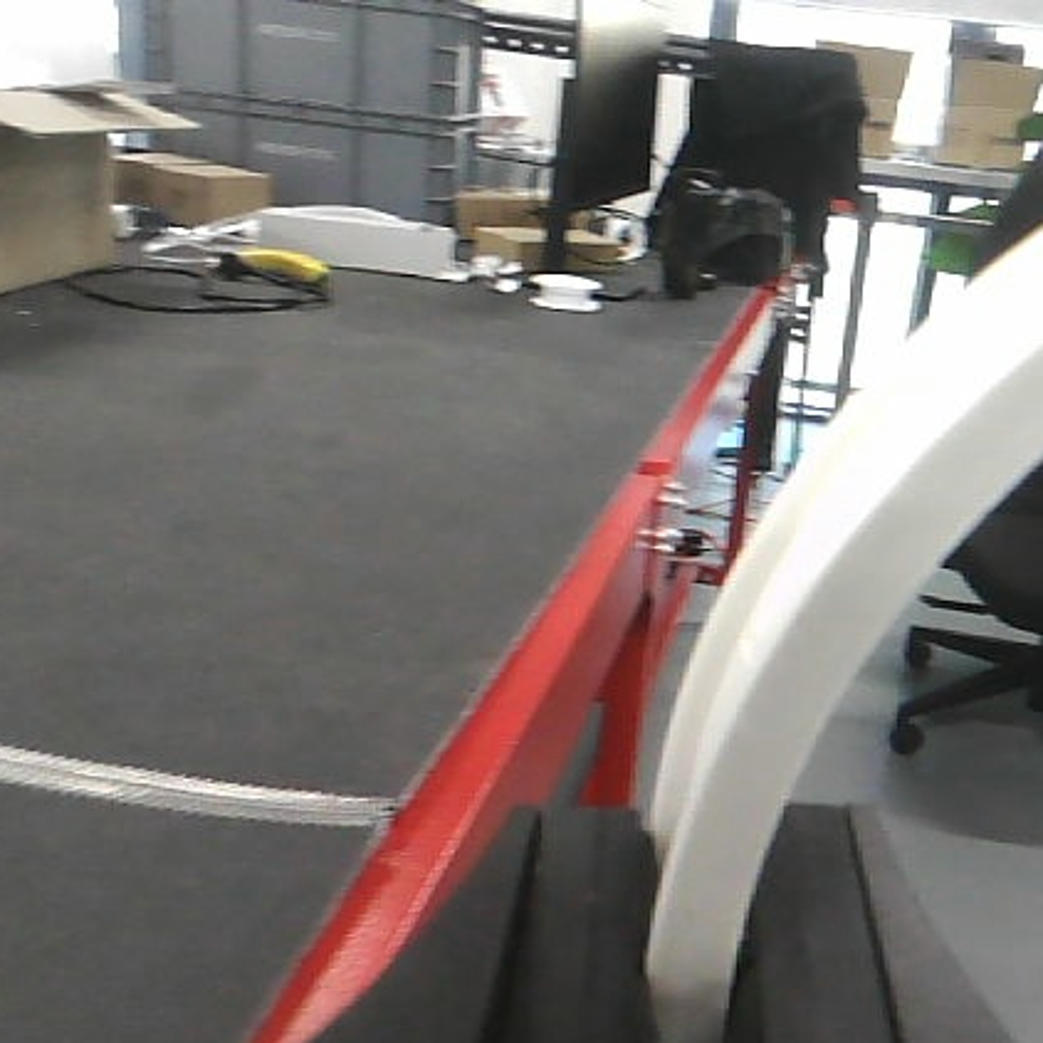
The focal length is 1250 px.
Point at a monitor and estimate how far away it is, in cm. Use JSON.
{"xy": [611, 97], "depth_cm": 195.2}
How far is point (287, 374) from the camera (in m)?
1.366
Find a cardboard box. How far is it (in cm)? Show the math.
Location: (8, 166)
Opposite edges: (50, 90), (50, 278)
Size in the image = 278 - 90 = 188 px
True size ≈ 24.1 cm
Distance = focal length · true size / size in the image = 1250 · 24.1 / 188 = 160.2 cm
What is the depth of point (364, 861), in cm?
56.8
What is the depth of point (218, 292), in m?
1.708
